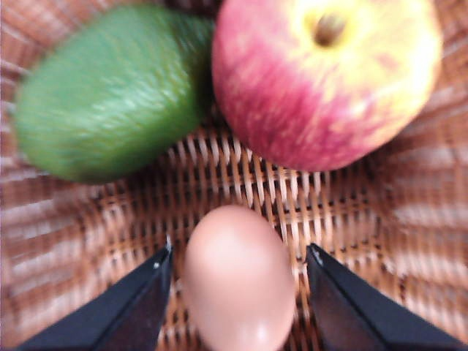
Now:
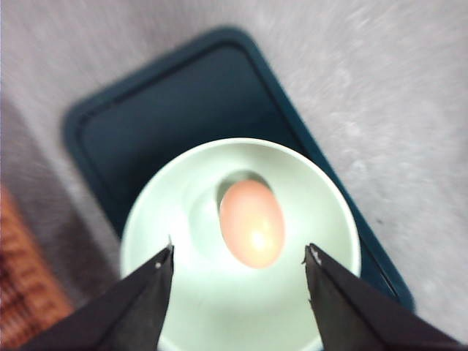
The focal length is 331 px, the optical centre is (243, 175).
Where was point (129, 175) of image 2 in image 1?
out of view
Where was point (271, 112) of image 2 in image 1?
out of view
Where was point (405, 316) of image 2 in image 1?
on the gripper
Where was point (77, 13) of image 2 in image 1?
out of view
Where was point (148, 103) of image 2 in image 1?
out of view
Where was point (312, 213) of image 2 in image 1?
out of view
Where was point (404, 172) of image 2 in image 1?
out of view
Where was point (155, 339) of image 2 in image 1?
on the gripper
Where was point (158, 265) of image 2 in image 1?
on the gripper
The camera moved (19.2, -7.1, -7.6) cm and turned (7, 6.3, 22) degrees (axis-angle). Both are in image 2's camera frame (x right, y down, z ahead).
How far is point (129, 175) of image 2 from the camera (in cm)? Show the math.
Match in image 1: out of view, so can't triangulate
Estimated depth ≈ 25.3 cm
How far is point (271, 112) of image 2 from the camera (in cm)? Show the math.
Match in image 1: out of view, so can't triangulate
Estimated depth ≈ 26.3 cm
